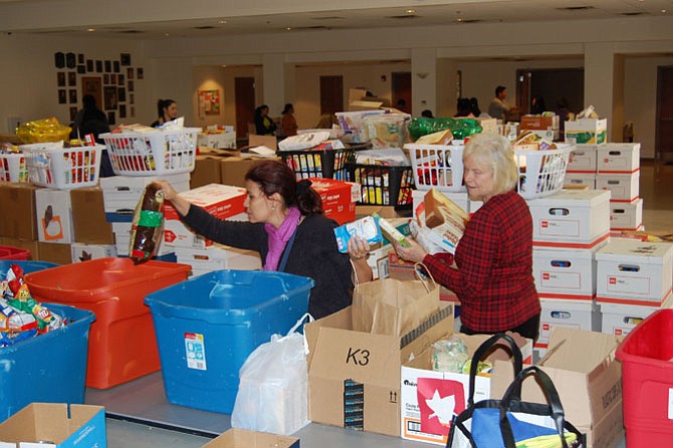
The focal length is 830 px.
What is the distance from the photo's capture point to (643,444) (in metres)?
1.98

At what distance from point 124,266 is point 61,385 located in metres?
0.90

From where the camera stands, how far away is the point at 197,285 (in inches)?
110

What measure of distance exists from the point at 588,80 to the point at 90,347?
12.5 m

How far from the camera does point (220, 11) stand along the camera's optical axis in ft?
37.4

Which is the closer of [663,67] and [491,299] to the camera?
[491,299]

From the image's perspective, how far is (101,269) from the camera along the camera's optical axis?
3240mm

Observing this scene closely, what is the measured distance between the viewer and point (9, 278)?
8.27 ft

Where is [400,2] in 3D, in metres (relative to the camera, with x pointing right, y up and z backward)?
(0.78, 2.71, -10.12)

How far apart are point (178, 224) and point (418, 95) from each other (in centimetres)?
1140

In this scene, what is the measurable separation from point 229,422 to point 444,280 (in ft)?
3.28

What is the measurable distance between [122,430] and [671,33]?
12.6 meters

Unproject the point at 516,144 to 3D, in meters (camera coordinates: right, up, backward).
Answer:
(0.94, 0.42, -4.32)

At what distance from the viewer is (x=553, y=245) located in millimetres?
4297

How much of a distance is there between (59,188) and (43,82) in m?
10.1

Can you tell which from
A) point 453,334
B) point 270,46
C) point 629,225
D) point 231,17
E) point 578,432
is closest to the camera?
point 578,432

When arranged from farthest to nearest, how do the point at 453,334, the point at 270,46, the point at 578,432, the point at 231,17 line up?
the point at 270,46 > the point at 231,17 > the point at 453,334 > the point at 578,432

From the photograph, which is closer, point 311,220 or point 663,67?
point 311,220

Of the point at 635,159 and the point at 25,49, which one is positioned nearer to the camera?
the point at 635,159

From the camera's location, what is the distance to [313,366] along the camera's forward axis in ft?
7.78

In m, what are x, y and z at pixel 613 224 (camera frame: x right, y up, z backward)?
(2.70, 0.00, -8.05)

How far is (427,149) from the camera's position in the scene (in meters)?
4.19

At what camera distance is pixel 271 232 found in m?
3.13
